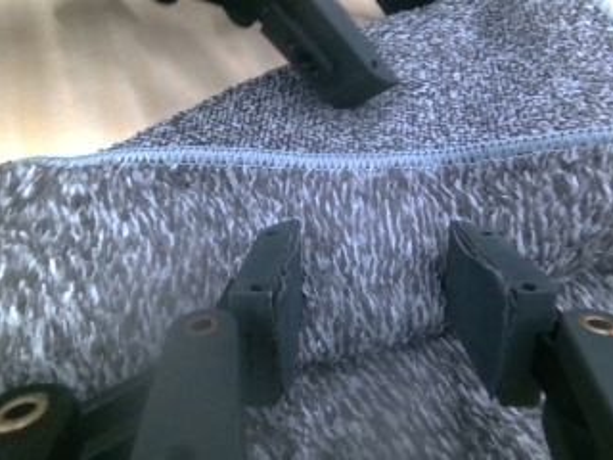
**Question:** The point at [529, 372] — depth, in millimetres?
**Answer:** approximately 68 millimetres

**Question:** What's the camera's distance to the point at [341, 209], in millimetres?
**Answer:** approximately 101 millimetres

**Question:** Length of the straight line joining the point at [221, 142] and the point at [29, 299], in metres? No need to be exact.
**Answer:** approximately 0.06 metres

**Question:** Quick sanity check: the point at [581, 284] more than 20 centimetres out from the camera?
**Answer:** nope

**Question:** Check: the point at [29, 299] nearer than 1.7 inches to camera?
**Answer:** nope

